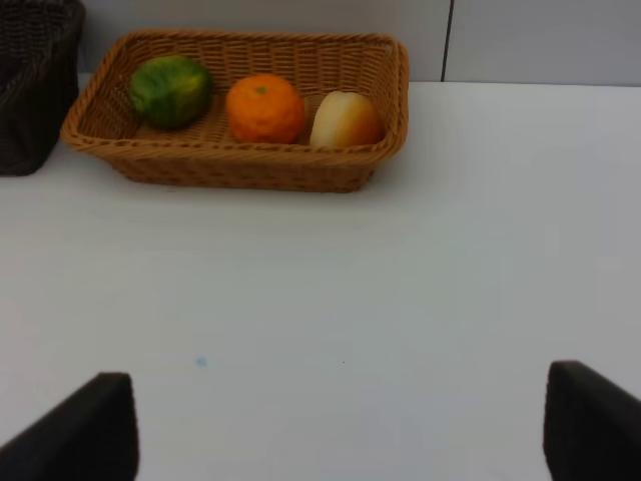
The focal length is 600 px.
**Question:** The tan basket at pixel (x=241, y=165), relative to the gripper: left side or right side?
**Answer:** left

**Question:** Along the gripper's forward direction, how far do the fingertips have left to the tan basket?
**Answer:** around 40.4 cm

